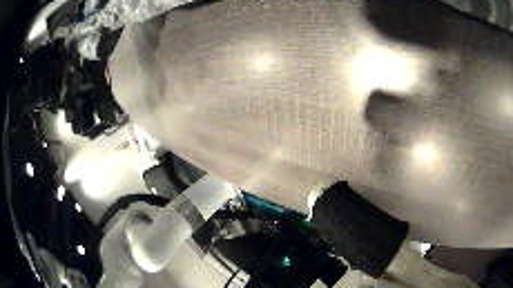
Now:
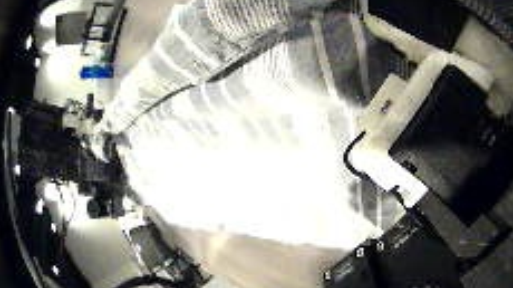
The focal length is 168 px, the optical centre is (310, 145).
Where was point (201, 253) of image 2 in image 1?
[172, 128]
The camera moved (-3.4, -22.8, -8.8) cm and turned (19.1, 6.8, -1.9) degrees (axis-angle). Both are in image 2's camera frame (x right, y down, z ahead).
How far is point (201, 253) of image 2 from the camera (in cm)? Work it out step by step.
In image 1: (172, 128)
Lens distortion: too large to triangulate
Depth by eye: about 33.0 cm
